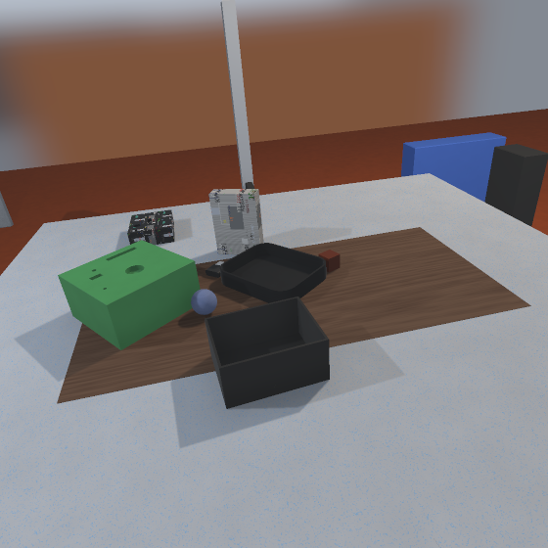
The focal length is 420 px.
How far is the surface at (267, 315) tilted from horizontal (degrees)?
90
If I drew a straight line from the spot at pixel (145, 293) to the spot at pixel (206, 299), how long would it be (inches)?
4
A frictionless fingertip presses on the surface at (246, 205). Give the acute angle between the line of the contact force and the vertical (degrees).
90
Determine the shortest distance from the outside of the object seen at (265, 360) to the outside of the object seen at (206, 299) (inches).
3
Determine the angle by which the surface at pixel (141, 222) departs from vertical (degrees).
89
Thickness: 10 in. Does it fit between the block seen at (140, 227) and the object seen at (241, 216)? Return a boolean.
False
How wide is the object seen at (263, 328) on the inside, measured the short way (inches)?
4
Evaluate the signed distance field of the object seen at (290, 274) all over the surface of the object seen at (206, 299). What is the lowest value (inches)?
2
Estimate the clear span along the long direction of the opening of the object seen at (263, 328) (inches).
5
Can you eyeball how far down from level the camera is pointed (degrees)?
29
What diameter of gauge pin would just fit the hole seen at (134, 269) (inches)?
1
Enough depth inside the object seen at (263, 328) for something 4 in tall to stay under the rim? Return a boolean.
False
